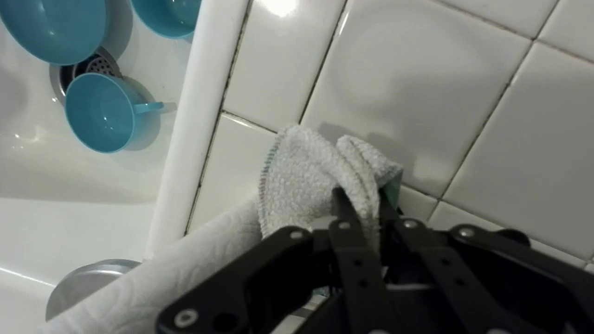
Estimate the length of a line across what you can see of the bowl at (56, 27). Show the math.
Actual span ≈ 12.4 cm
Edge pixels: (9, 32), (106, 32)
Span in pixels = 106 - 9 = 97 px
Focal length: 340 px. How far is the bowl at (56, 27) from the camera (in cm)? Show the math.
Depth = focal length * actual span / span in pixels = 340 * 12.4 / 97 = 43.5 cm
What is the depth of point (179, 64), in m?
0.44
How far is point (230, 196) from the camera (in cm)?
26.7
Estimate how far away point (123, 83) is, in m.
0.43
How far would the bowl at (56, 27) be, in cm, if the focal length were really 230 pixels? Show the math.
Depth = focal length * actual span / span in pixels = 230 * 12.4 / 97 = 29.4 cm
